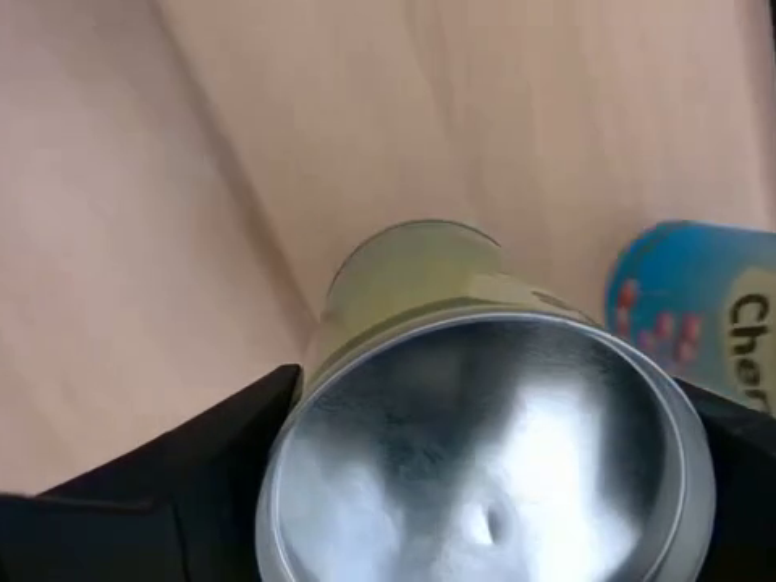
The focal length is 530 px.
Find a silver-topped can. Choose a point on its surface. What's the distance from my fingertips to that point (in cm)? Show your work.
Where the fingertips would meet: at (470, 384), depth ≈ 10.9 cm
Silver-topped can: at (490, 450), depth ≈ 9.4 cm
Forward = object depth - fingertip depth = 9.4 - 10.9 = -1.5 cm
Right of the fingertips ≈ 0.2 cm
Down from the fingertips ≈ 0.9 cm
Distance = sqrt(forward^2 + right^2 + down^2) = sqrt((-1.5)^2 + 0.2^2 + 0.9^2) = 1.8 cm
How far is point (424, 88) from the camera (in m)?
0.193
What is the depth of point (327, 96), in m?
0.186
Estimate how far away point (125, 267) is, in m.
0.226
